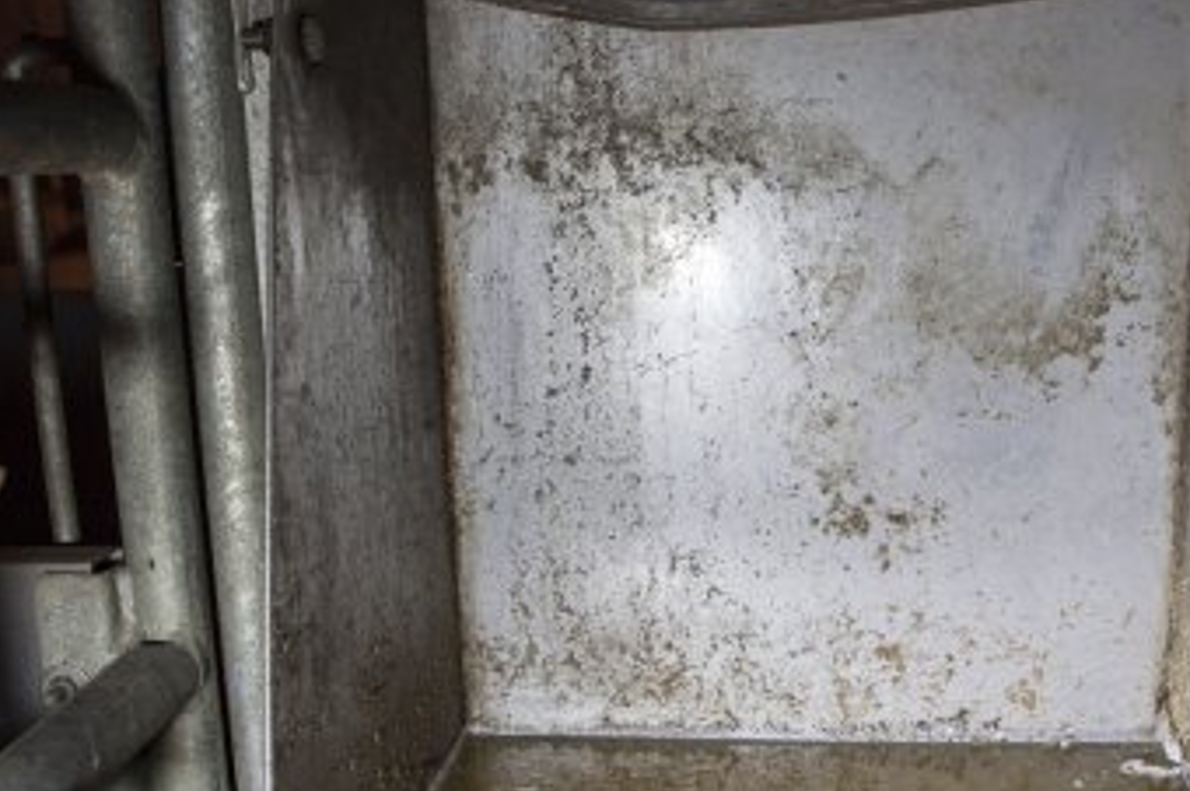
[INFO] camera range to the surface at (960, 435): 121.1 centimetres
[INFO] the surface at (960, 435) to the metal pipe located at (43, 327) straight line: 56.0 centimetres
[INFO] farther-by the surface at (1149, 519) vs the metal pipe located at (43, 327): 22.3 centimetres
[INFO] d(the surface at (572, 134), the surface at (1149, 519)): 45.1 centimetres
